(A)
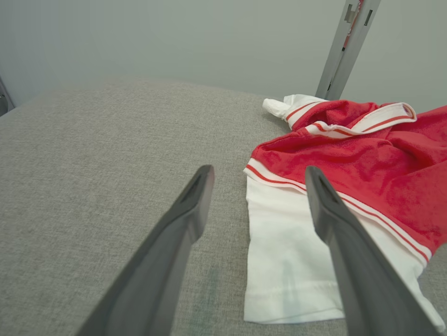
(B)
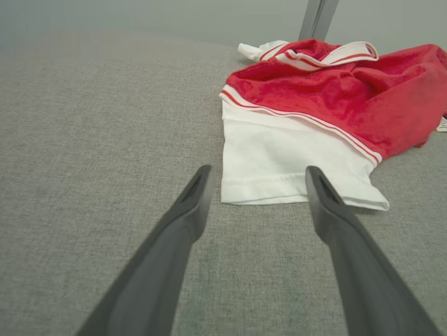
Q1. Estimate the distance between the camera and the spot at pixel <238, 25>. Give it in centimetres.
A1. Roughly 60.3 cm.

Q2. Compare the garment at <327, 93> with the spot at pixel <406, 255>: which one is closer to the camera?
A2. The spot at pixel <406, 255>.

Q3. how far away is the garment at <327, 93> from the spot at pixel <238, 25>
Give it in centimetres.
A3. Roughly 49.2 cm.

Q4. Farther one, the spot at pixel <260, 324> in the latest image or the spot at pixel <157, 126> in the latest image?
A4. The spot at pixel <157, 126> in the latest image.

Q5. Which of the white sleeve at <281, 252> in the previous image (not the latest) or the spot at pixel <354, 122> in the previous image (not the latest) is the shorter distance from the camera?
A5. The white sleeve at <281, 252> in the previous image (not the latest).

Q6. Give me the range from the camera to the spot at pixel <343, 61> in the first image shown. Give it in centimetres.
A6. Roughly 56.6 cm.

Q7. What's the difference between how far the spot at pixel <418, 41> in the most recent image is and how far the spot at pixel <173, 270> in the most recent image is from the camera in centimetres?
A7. Roughly 50.6 cm.

